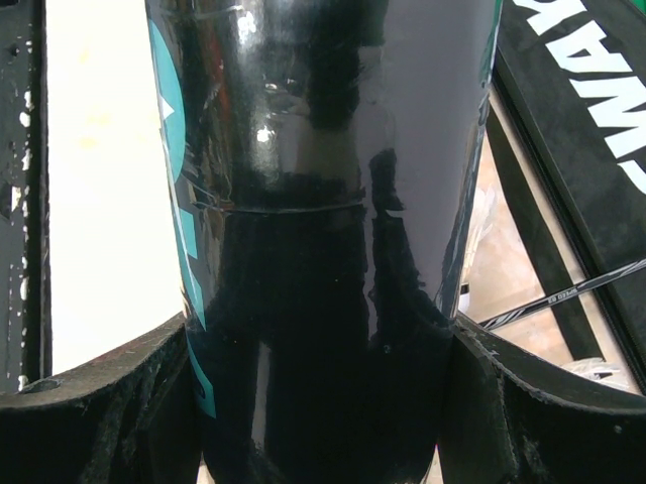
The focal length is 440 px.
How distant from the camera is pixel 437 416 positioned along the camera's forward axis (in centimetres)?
7.5

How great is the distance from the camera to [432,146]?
6.9cm

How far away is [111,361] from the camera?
0.086 m

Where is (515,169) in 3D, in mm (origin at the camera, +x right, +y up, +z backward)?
(139, 52, -310)

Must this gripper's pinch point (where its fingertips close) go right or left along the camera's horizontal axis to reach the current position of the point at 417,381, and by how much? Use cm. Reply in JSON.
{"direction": "right", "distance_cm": 1.9}

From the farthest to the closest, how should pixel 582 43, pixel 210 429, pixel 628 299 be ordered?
pixel 582 43 > pixel 628 299 > pixel 210 429

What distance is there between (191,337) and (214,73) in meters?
0.053

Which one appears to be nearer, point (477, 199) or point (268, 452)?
point (268, 452)

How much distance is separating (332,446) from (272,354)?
0.078 feet

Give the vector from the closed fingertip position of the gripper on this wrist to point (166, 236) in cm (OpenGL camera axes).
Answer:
(-10.8, 2.5, -15.5)

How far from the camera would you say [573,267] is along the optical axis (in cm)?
29.3

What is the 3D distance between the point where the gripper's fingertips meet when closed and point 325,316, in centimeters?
7.4

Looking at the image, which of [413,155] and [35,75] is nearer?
[413,155]

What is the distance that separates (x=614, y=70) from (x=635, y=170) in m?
0.079

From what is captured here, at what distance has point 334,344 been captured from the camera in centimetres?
7.7

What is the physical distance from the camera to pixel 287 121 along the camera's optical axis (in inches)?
2.52

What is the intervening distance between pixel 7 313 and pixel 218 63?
1.002ft

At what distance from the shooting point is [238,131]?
66mm

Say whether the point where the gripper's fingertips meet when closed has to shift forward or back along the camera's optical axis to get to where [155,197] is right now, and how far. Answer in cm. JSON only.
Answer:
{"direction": "forward", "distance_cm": 16.1}

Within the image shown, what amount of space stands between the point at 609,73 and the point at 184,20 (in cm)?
36.1

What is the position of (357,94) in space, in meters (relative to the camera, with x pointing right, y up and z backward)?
(0.005, 0.021, -0.063)

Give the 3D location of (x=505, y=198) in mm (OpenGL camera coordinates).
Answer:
(131, 31, -308)

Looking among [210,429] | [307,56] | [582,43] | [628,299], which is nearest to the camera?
[307,56]

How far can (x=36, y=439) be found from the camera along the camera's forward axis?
1.58 inches

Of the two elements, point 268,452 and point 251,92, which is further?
point 268,452

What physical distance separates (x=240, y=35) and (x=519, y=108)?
0.308 m

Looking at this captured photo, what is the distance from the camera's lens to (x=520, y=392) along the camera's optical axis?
0.069 meters
